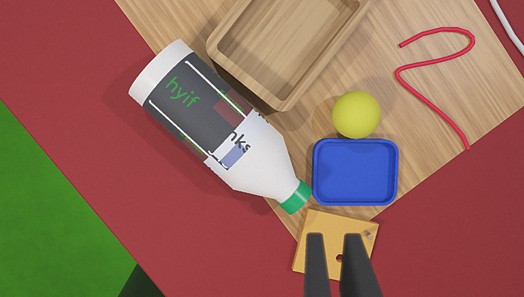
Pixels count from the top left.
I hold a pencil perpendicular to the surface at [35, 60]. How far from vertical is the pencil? ~0°
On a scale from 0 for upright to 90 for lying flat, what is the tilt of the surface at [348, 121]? ~54°
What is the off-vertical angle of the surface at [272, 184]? ~60°
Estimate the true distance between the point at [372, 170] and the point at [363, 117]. ~69 mm
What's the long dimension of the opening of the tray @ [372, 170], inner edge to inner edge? ~74 mm
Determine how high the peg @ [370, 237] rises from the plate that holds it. ~15 mm
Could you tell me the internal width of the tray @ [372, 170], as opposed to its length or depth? ~57 mm
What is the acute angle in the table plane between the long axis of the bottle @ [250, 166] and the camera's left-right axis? ~43°
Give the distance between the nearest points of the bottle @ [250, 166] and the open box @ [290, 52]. ~6 mm
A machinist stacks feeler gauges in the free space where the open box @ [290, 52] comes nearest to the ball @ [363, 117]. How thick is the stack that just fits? ~28 mm
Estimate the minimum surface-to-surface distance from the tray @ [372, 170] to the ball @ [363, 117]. ~4 mm
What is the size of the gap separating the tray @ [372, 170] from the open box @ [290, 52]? ~43 mm
